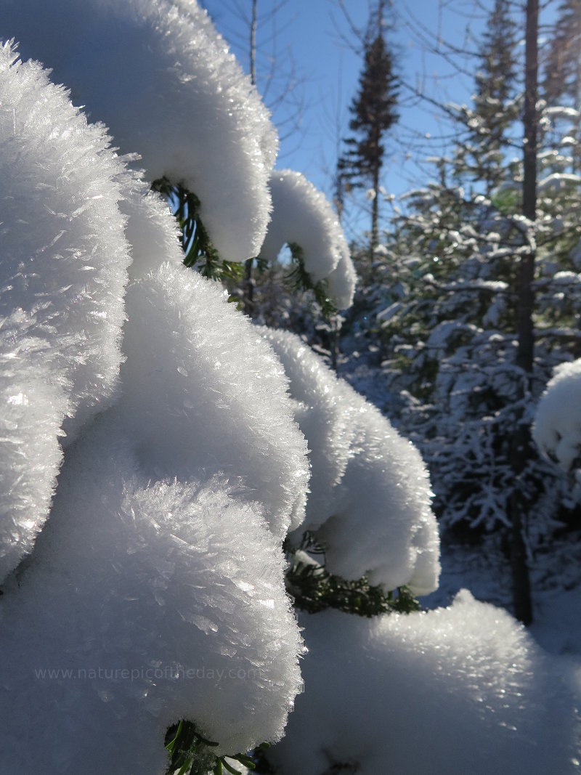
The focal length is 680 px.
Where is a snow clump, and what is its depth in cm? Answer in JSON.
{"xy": [361, 480], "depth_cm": 41.6}
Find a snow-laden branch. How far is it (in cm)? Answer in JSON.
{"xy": [311, 234], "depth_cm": 46.2}
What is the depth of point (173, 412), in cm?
26.5
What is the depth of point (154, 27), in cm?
32.8
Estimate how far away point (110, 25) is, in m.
0.330
